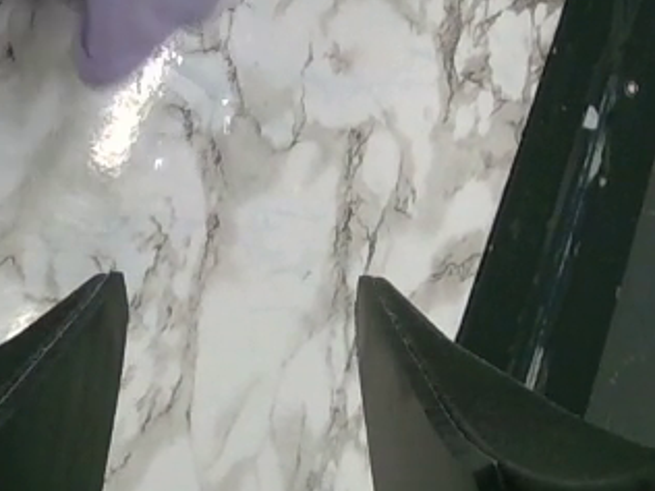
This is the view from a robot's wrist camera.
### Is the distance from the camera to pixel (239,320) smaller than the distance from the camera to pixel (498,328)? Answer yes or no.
yes

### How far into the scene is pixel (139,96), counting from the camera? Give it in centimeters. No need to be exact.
35 centimeters

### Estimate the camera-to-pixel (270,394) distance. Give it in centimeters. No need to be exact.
40 centimeters

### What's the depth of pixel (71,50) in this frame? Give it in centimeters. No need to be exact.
33 centimeters

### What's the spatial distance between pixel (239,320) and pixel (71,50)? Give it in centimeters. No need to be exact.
15 centimeters

